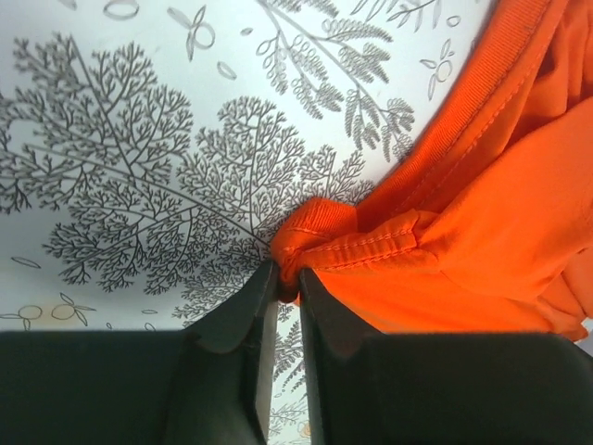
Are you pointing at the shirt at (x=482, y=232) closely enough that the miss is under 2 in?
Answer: Nope
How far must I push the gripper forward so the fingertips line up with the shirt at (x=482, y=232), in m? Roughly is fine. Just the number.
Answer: 0.04
